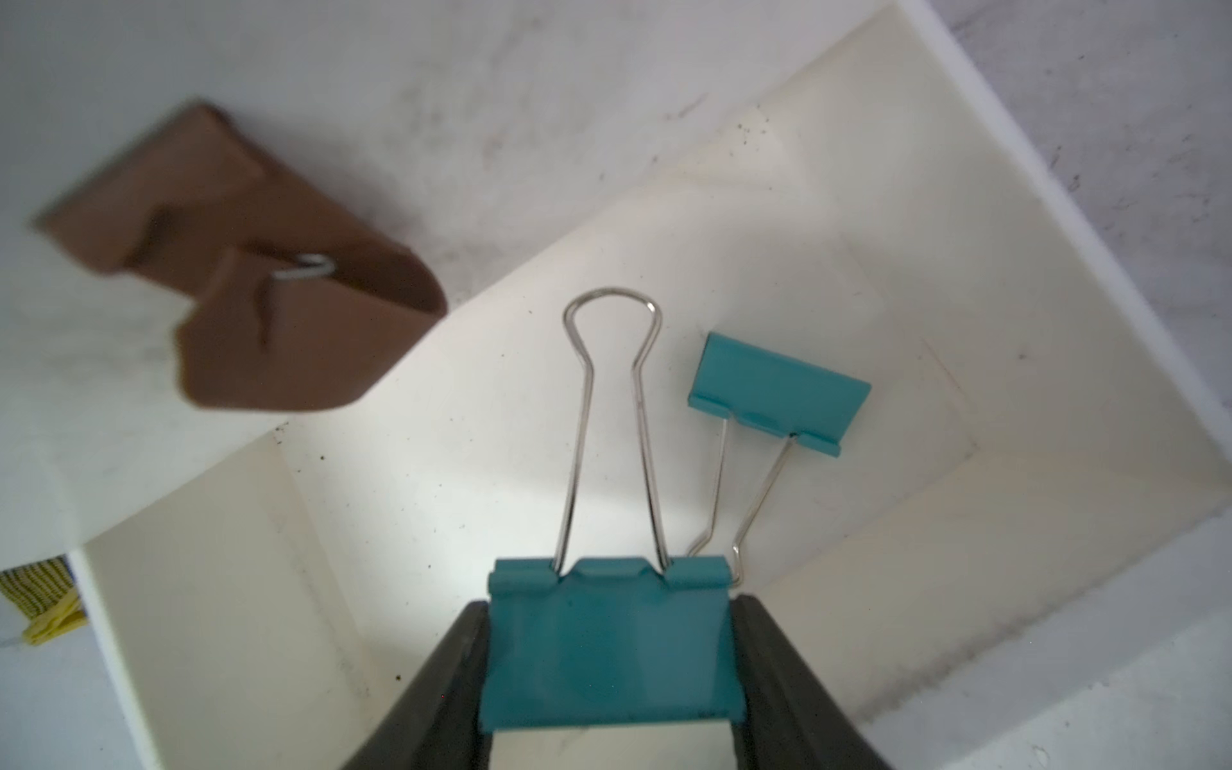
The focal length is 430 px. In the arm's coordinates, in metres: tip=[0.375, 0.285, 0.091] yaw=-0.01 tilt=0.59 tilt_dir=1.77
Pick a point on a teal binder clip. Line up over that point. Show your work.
Teal binder clip: pixel (613, 645)
Going straight down, the gripper lands at: (611, 623)
Offset right in the image ≈ 0.002 m
Offset up in the image ≈ 0.001 m
Image right, in the arm's axes = (cos(yaw), sin(yaw)) = (cos(-0.01), sin(-0.01)) = (1.000, -0.010)
Image up, in the arm's axes = (-sin(yaw), cos(yaw)) = (0.010, 1.000)
Move = offset right · image right + offset up · image up = 0.002 · (1.000, -0.010) + 0.001 · (0.010, 1.000) = (0.002, 0.001) m
Goal = tip + move = (0.375, 0.285) + (0.002, 0.001) = (0.377, 0.286) m
Distance to move = √(0.002² + 0.001²) = 0.002 m
Lined up to begin with (within 0.02 m)? 0.002 < 0.02, so yes
